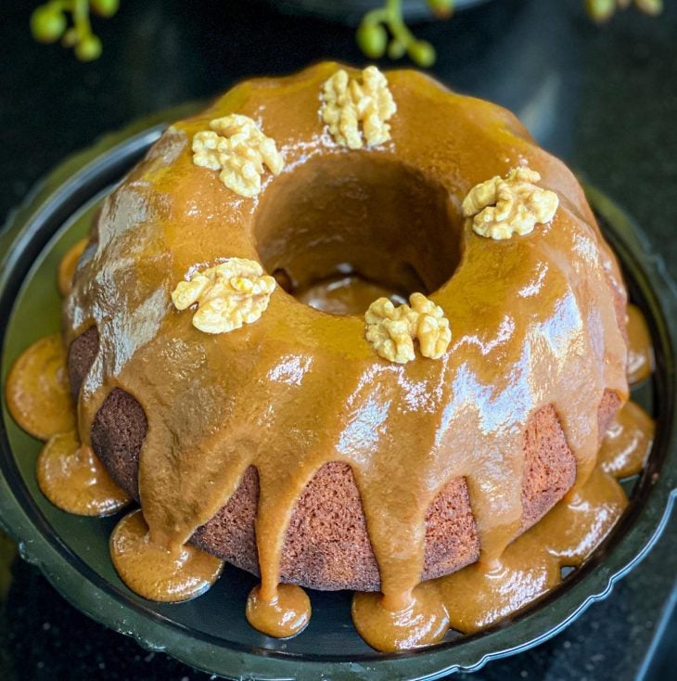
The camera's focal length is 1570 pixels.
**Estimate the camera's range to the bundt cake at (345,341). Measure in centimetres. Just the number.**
55.8

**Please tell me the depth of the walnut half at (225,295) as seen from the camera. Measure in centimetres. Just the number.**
55.8

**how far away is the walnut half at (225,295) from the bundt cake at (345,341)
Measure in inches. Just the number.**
1.8

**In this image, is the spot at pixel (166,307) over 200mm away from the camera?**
yes

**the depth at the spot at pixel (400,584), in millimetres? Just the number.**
579

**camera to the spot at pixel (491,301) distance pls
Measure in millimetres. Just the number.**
565

